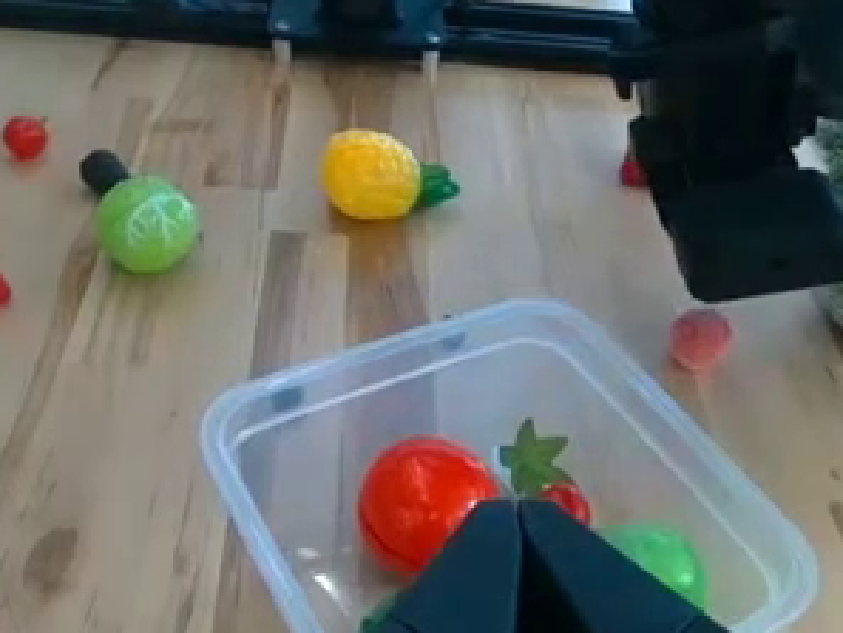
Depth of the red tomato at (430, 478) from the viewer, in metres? Somewhere near 0.352 metres.
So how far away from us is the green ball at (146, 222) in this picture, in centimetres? It's 45.8 centimetres away.
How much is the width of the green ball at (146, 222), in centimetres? It measures about 5.0 centimetres.
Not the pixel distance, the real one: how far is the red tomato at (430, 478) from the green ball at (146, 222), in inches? Approximately 8.4 inches.
